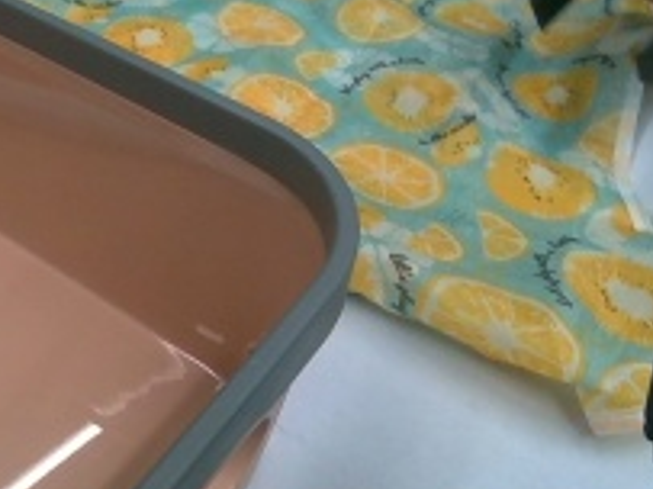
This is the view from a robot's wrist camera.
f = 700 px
(1) Checking: how far is the tray seen at (x=271, y=172) from my camera right now?
Solution: roughly 16.2cm
(2) What's the distance between the tray seen at (x=271, y=172) and the surface at (x=107, y=123)?
Solution: roughly 5.2cm
(3) depth of the bag seen at (x=336, y=62) relative to the surface at (x=69, y=480), how much more
Solution: roughly 17.7cm
(4) Which is farther out, the surface at (x=561, y=304) or the surface at (x=323, y=69)?
Solution: the surface at (x=323, y=69)
(5) Give me the depth of the surface at (x=165, y=429).
Solution: roughly 19.5cm
(6) checking depth order, the surface at (x=107, y=123) or the surface at (x=394, y=268) nearer the camera?
Solution: the surface at (x=107, y=123)
(7) Estimate depth: the surface at (x=294, y=423).
Solution: roughly 20.7cm
(8) What's the straight distance from the surface at (x=323, y=69) over to the surface at (x=294, y=423)?
Solution: roughly 19.9cm
